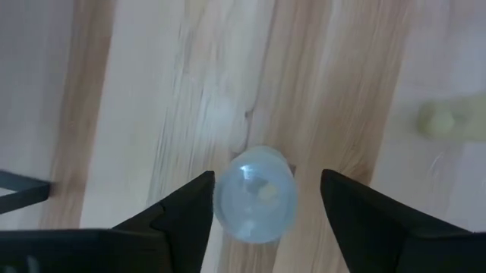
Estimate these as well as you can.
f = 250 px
you're the gripper. is the pale bottle at <254, 192> less than 4 centimetres from your fingertips? Write 1 for yes and 0 for no.
1

